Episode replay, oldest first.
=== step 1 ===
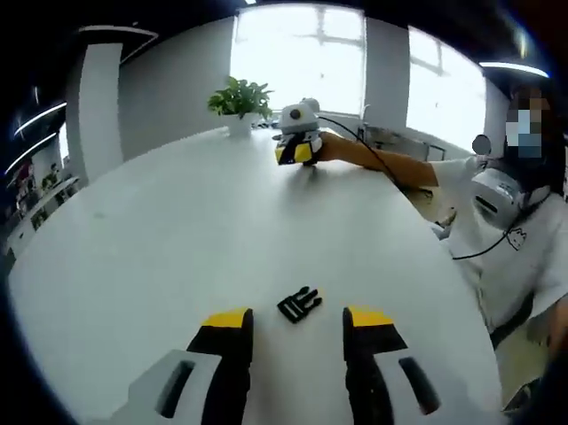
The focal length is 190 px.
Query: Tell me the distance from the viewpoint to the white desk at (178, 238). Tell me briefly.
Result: 7 inches.
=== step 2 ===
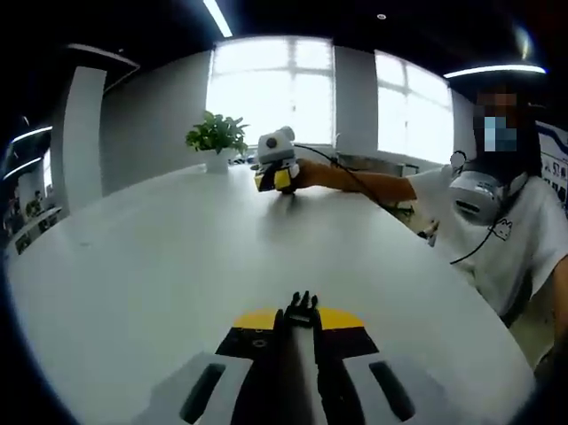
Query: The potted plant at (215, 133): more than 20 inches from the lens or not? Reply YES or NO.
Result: YES
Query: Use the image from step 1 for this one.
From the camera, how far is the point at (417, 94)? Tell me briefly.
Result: Around 65 inches.
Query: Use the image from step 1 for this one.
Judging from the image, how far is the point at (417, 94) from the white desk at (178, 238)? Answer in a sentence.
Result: I'd say 115 inches.
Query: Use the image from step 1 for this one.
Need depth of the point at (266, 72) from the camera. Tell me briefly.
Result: Estimated at 72 inches.
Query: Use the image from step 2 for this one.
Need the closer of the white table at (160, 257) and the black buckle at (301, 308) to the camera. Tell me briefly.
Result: Closer: the black buckle
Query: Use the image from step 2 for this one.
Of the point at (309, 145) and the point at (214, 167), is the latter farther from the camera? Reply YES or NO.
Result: NO
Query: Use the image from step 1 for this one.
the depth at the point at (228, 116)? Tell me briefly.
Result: Approximately 34 inches.
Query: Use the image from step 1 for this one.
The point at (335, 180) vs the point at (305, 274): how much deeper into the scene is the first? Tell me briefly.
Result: Approximately 8 inches.
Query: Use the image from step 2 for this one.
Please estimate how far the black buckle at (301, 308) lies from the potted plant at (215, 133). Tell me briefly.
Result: Around 40 inches, point to point.
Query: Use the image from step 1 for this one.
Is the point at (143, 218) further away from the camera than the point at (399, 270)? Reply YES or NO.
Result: YES
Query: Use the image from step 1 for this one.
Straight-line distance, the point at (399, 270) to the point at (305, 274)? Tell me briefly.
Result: Approximately 4 inches.
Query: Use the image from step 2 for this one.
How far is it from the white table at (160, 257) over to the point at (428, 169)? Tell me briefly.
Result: 132 inches
